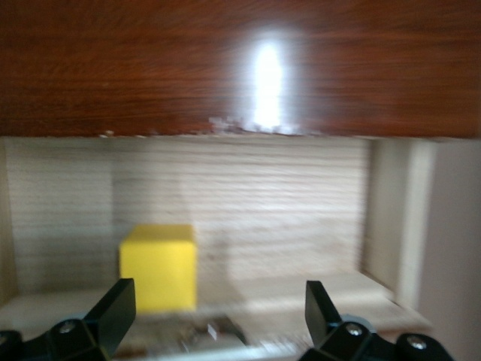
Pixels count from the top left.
(1) Tell me the sideways offset of the yellow block relative to the end effector.
Solution: The side-to-side move that centers the gripper on the yellow block is 44 mm to the left.
(2) How much reach is still needed along the approach axis to get level with the yellow block?
Solution: Along where the gripper points, the separation between its tips and the yellow block is 32 mm.
